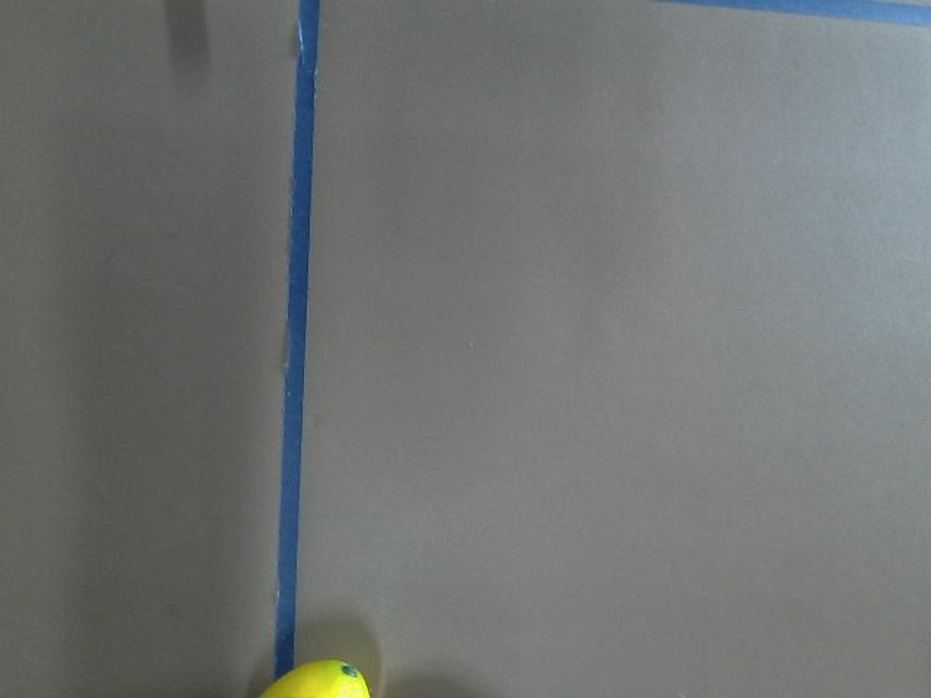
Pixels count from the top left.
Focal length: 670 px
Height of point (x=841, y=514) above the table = 0.0 centimeters
